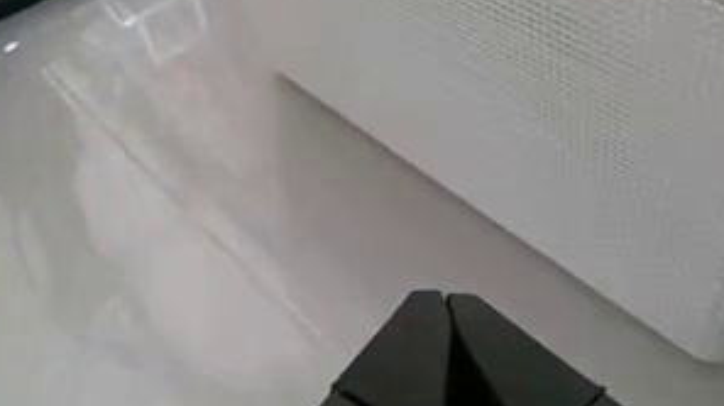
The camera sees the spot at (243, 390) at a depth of 0.360 m.
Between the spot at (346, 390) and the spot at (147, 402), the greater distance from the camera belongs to the spot at (147, 402).
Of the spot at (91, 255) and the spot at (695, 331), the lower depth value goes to the spot at (695, 331).
